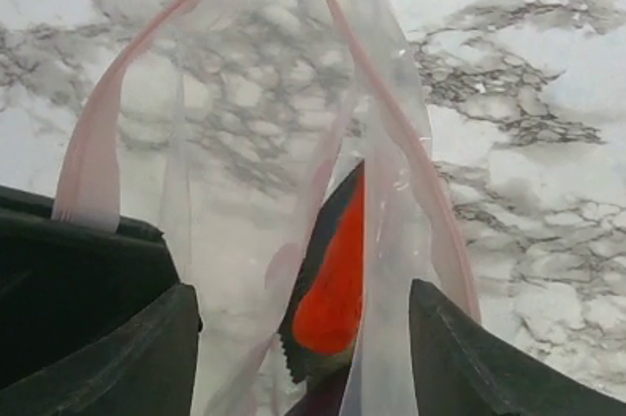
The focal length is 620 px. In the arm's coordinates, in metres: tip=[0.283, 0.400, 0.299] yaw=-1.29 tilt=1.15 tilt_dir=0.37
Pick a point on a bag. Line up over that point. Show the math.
Bag: pixel (271, 79)
Spot straight below the gripper: (393, 356)
Error right in the image: about -0.084 m
Error up in the image: about 0.204 m
Image right, in the arm's axes = (cos(yaw), sin(yaw)) = (cos(-1.29), sin(-1.29)) = (0.277, -0.961)
Image up, in the arm's axes = (-sin(yaw), cos(yaw)) = (0.961, 0.277)
Move = error right * image right + error up * image up = -0.084 * (0.277, -0.961) + 0.204 * (0.961, 0.277) = (0.173, 0.137) m
Goal = tip + move = (0.283, 0.400) + (0.173, 0.137) = (0.456, 0.537) m
Length of the move = sqrt(0.173^2 + 0.137^2) = 0.221 m
Already lined up (within 0.02 m)? 0.221 >= 0.02, so no
